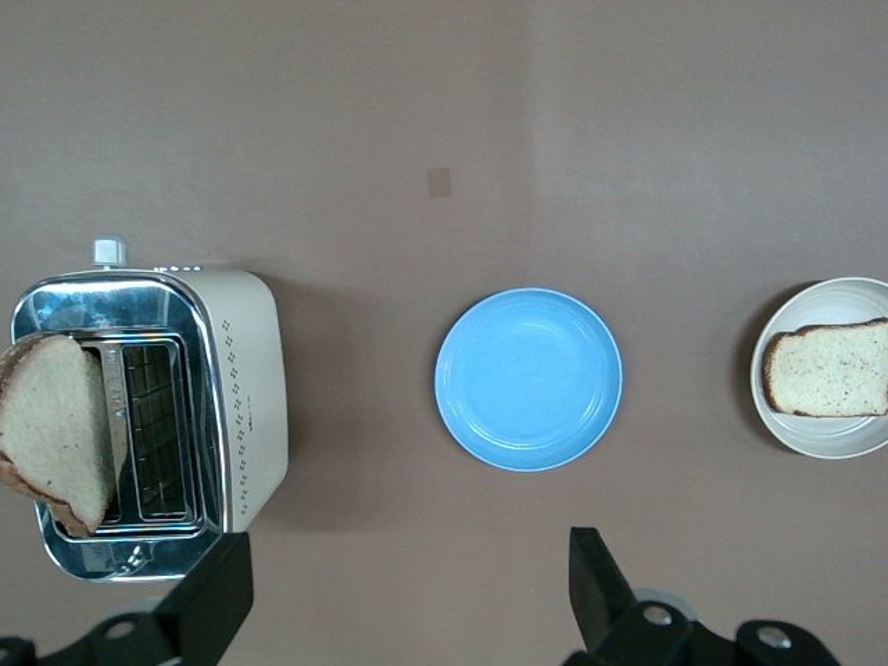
> Should a stitched panorama frame go on the right or left edge to reveal more space on the side of the gripper opposite the toaster? Answer in JSON.
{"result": "right"}
> I want a half-size crop that includes the toaster. Which half do I discard, left or right? Answer in JSON.
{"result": "right"}
